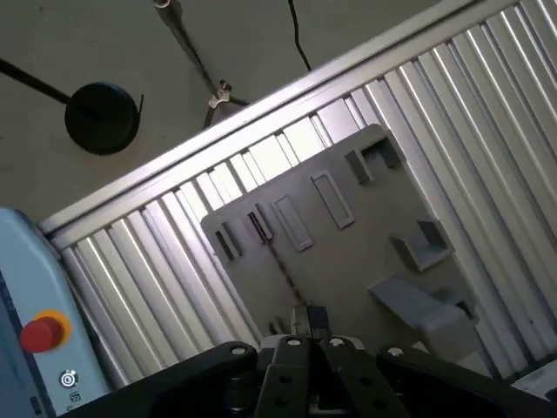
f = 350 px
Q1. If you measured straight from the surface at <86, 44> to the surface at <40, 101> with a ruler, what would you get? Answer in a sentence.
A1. The distance is about 249 mm.

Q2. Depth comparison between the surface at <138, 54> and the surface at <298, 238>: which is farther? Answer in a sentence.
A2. The surface at <138, 54> is more distant.

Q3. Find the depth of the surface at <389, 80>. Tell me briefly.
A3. Somewhere near 349 mm.

